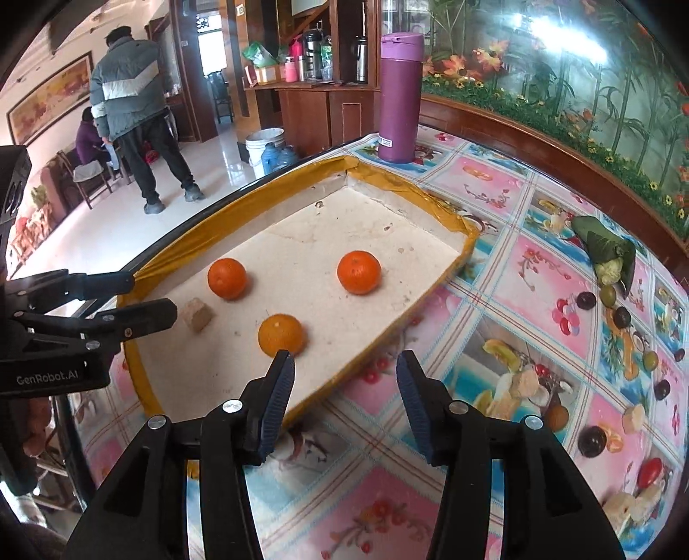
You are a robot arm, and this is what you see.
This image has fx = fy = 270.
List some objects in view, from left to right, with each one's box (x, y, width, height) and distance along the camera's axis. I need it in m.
beige cube: [180, 298, 34, 35]; 0.191 m
orange fruit: [207, 258, 41, 42]; 0.205 m
white bucket: [245, 128, 40, 50]; 1.569 m
orange fruit: [258, 314, 48, 44]; 0.172 m
orange fruit: [337, 251, 44, 44]; 0.205 m
purple thermos bottle: [378, 32, 46, 131]; 0.317 m
beige cube: [509, 368, 31, 31]; 0.151 m

